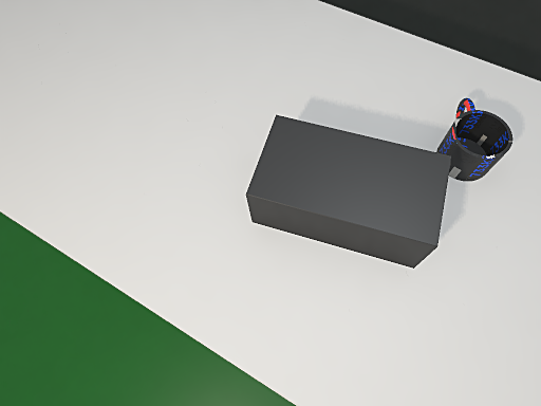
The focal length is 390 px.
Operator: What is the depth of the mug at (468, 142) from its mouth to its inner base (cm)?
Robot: 5.8 centimeters.
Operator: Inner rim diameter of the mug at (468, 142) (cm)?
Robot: 6.5 centimeters.
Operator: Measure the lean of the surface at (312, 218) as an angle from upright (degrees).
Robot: 1 deg.
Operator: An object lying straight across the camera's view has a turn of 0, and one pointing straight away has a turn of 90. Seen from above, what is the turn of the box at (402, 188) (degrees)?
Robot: 18 deg.
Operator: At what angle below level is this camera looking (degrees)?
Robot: 66 deg.
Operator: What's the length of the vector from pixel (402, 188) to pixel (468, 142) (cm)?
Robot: 19.3 centimeters.
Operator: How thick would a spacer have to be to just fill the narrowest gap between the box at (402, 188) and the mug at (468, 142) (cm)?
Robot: 3.7 centimeters.
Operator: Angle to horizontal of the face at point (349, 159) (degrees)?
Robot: 0 deg.
